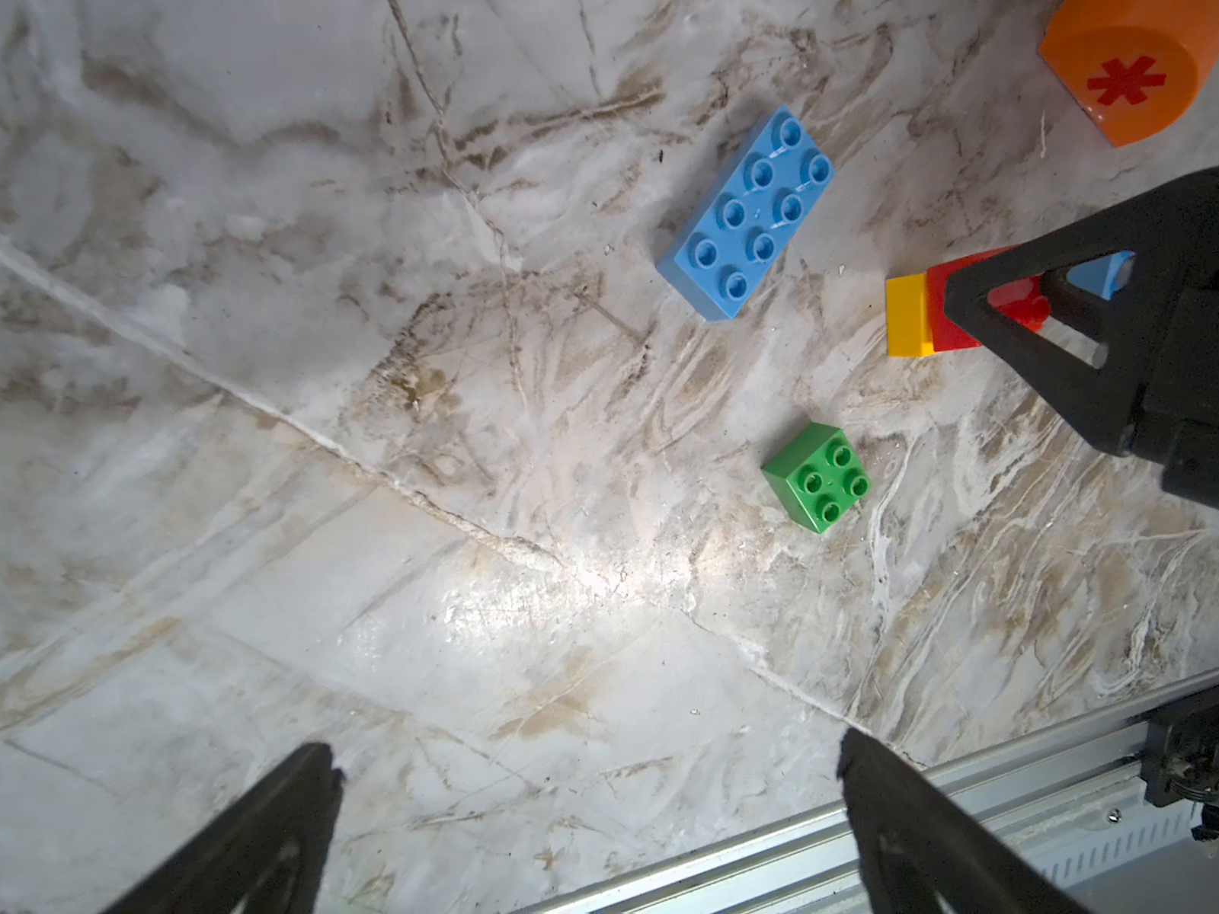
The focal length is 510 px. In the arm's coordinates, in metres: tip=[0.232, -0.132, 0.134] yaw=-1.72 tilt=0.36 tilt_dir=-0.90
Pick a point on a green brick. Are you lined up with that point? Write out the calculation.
Green brick: at (817, 477)
Where the gripper would land: (513, 541)
Offset right in the picture ≈ 0.124 m
Offset up in the picture ≈ 0.023 m
Picture right, in the arm's axes = (cos(yaw), sin(yaw)) = (cos(-1.72), sin(-1.72)) = (-0.149, -0.989)
Picture up, in the arm's axes = (-sin(yaw), cos(yaw)) = (0.989, -0.149)
Move = offset right × picture right + offset up × picture up = 0.124 × (-0.149, -0.989) + 0.023 × (0.989, -0.149) = (0.004, -0.126) m
Target = tip + move = (0.232, -0.132) + (0.004, -0.126) = (0.236, -0.258) m
Length of the move = √(0.004² + (-0.126)²) = 0.126 m
Lined up (within 0.02 m)? 0.126 ≥ 0.02, so no
